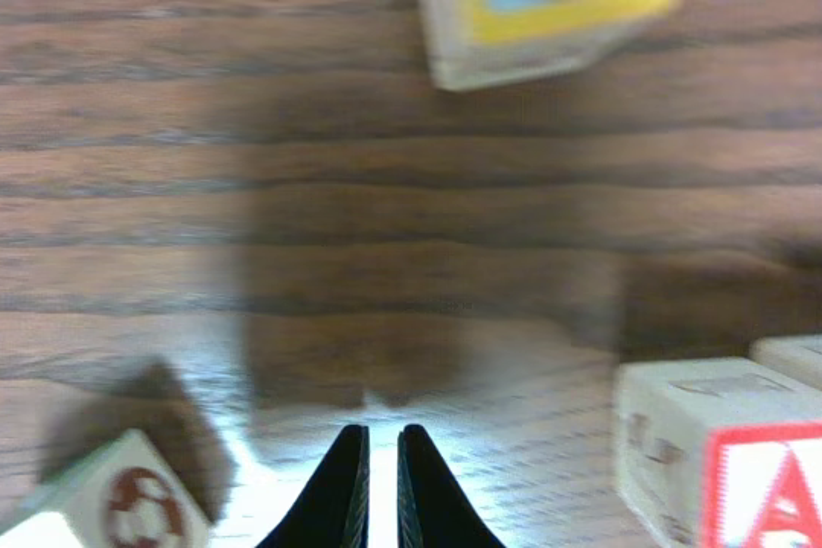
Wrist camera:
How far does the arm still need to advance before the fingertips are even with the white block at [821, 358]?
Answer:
Something like 0.2in.
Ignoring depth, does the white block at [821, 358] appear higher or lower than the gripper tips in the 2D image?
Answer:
In the 2D image, the white block at [821, 358] appears higher than the gripper tips.
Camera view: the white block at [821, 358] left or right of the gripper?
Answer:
Right, that's it.
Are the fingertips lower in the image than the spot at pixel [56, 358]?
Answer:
Yes.
